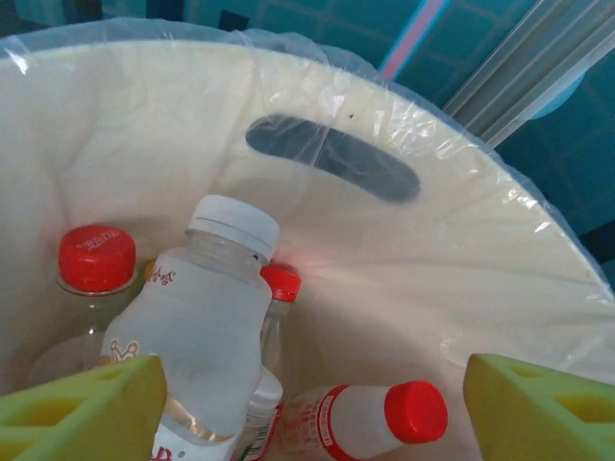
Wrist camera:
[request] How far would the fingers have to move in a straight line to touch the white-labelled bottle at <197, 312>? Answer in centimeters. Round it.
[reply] Approx. 7 cm
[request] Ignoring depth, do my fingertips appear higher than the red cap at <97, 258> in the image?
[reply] No
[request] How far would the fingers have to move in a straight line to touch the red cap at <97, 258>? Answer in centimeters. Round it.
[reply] Approx. 11 cm
